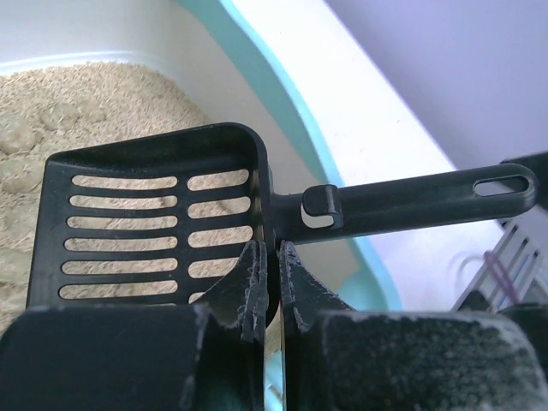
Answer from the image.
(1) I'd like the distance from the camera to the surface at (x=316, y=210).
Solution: 144 millimeters.
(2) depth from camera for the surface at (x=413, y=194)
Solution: 144 millimeters.
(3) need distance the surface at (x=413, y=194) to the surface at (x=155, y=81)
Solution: 357 millimeters.
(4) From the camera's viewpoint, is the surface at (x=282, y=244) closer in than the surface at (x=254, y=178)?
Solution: Yes.
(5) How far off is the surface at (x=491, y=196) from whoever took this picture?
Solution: 141 millimeters.
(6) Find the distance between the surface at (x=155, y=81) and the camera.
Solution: 399 millimeters.
